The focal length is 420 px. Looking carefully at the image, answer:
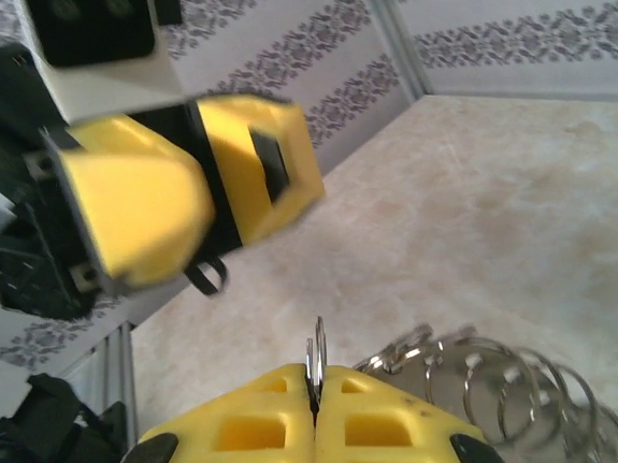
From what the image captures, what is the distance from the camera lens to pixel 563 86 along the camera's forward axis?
594mm

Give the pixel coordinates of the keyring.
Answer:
(318, 342)

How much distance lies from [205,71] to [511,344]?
0.611 meters

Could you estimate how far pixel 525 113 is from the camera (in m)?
0.593

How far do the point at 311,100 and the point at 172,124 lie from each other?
658 mm

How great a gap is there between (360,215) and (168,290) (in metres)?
0.391

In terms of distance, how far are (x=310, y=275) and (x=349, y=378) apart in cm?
49.5

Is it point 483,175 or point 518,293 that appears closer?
point 518,293

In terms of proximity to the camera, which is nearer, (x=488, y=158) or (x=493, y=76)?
(x=488, y=158)

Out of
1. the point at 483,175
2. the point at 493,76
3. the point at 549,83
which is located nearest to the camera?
the point at 483,175

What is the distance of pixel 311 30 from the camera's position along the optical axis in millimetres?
754

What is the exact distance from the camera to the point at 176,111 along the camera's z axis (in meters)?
0.171

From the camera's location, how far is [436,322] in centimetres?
40.6

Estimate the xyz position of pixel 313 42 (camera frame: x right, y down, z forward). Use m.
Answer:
(0.008, -0.343, 0.761)

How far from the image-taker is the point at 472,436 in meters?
0.062

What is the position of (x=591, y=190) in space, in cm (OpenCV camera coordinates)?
(29.0, -4.2, 42.5)

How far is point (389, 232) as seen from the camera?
21.86 inches

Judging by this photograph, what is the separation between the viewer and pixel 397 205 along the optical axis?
0.591 m
